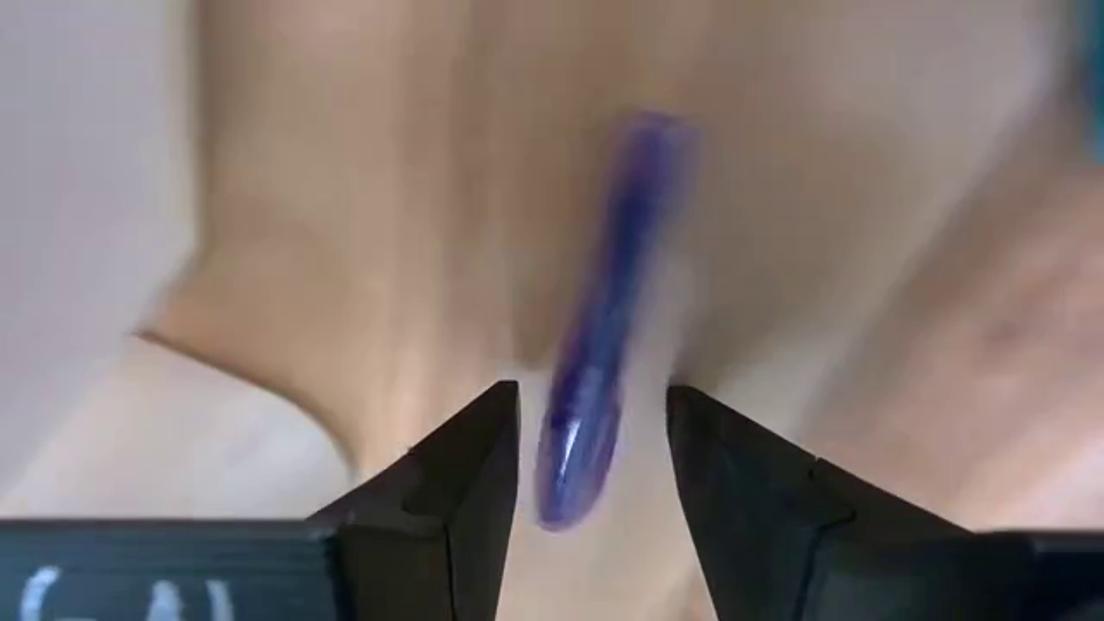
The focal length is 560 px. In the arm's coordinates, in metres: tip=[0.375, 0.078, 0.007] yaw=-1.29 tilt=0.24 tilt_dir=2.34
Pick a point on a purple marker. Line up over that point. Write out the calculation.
Purple marker: pixel (595, 328)
Spot straight below the gripper: (608, 409)
Error right in the picture ≈ -0.003 m
Error up in the picture ≈ 0.018 m
Picture right, in the arm's axes = (cos(yaw), sin(yaw)) = (cos(-1.29), sin(-1.29)) = (0.277, -0.961)
Picture up, in the arm's axes = (-sin(yaw), cos(yaw)) = (0.961, 0.277)
Move = error right * picture right + error up * picture up = -0.003 * (0.277, -0.961) + 0.018 * (0.961, 0.277) = (0.016, 0.008) m
New position = tip + move = (0.375, 0.078) + (0.016, 0.008) = (0.391, 0.086) m
Length of the move = sqrt(0.016^2 + 0.008^2) = 0.018 m
Lined up already (within 0.02 m)? 0.018 < 0.02, so yes
